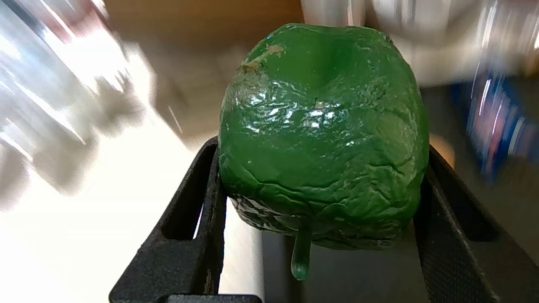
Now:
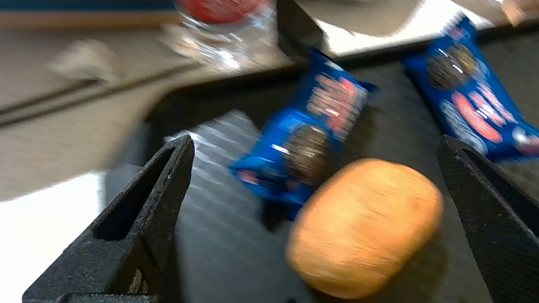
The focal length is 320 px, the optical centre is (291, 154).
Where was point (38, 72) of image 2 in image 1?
[212, 76]
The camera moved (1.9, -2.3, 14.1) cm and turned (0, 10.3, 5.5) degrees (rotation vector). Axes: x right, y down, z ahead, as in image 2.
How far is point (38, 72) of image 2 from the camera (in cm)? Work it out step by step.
Match in image 1: (212, 76)
Lens distortion: small
Corrected for the turn = (212, 76) rotated by (0, -10.3, -5.5) degrees = (140, 82)
Parallax in x = 140 - 38 = 102 px
Pixels from centre = 140 - 291 = -151 px
Depth = (focal length × move right - pixels from centre × move ahead) / parallax = (320 × 1.9 - (-151) × 14.1) / 102 = (608 - (-2129.1)) / 102 = 2737.1 / 102 = 26.8 cm
